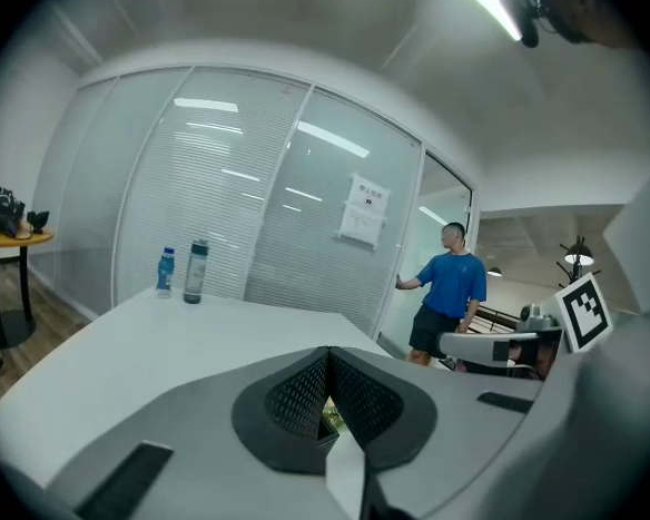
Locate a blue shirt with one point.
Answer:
[449, 293]

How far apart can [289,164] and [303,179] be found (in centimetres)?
14.3

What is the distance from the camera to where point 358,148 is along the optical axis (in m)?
1.153

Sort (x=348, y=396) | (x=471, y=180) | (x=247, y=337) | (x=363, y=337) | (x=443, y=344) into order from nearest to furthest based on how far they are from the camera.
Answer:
(x=348, y=396)
(x=443, y=344)
(x=247, y=337)
(x=363, y=337)
(x=471, y=180)

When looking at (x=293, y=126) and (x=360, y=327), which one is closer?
(x=293, y=126)

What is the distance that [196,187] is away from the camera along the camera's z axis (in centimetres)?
88.6

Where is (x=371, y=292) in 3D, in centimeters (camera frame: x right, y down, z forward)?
(36.3, 25.5, 127.9)

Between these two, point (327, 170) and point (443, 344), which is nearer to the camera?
point (443, 344)

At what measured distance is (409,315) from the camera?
1.991 metres

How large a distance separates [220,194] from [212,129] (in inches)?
19.99

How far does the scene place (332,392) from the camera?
9.1cm

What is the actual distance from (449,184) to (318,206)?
1645 millimetres

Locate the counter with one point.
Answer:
[138, 333]

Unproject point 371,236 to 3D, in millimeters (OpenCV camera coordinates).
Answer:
(348, -177, 1233)

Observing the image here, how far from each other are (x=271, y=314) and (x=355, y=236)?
2.584 ft

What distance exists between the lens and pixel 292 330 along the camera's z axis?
0.639 meters

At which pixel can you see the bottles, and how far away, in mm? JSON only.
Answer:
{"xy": [195, 270], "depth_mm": 567}

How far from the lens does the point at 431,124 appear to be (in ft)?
4.356

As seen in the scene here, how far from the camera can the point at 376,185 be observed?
3.969 feet

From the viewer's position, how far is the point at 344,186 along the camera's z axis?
45.24 inches
